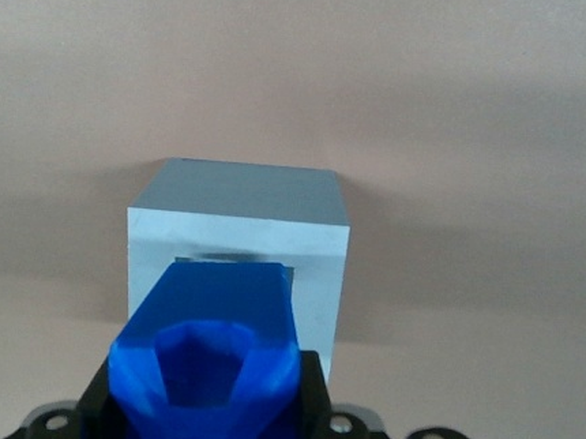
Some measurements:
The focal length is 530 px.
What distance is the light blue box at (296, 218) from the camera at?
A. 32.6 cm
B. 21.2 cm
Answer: B
